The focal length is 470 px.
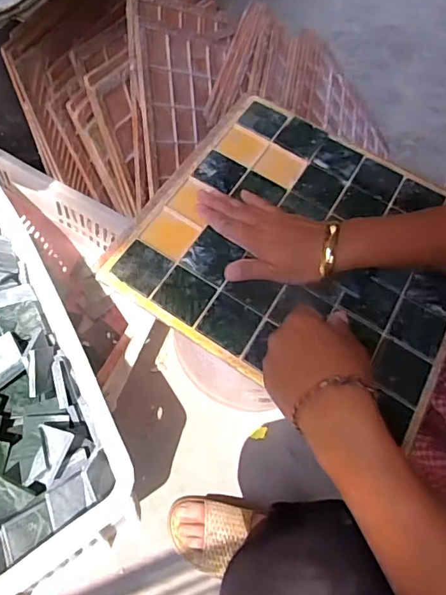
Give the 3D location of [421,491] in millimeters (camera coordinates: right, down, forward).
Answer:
(108, 106, 292)

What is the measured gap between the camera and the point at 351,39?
1239 mm

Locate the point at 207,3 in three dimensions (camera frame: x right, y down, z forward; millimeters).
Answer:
(-29, -484, 746)

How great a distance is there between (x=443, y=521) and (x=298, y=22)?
1264 millimetres

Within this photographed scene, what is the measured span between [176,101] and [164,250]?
30.2cm

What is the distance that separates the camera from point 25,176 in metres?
0.732

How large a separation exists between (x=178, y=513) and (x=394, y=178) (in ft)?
1.743

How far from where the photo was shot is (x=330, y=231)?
17.66 inches

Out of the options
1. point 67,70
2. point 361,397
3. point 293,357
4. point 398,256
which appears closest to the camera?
point 361,397

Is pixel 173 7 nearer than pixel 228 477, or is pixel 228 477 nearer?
pixel 173 7

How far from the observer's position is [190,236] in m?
0.497

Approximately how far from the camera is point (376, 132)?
1043 mm

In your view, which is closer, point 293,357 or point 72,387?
point 293,357

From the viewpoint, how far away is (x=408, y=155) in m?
1.058

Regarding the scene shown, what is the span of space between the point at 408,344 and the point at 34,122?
0.551 meters

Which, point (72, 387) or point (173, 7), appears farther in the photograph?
point (173, 7)

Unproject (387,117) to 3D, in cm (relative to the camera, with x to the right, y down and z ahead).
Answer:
(36.7, -41.8, 111.6)

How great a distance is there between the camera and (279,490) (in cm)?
77.0

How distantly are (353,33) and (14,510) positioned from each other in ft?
4.357

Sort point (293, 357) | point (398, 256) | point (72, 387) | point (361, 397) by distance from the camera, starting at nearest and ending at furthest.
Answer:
point (361, 397), point (293, 357), point (398, 256), point (72, 387)

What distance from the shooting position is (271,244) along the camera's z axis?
0.447 meters

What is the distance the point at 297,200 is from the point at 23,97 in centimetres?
38.7

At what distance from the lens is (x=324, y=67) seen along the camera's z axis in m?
0.874
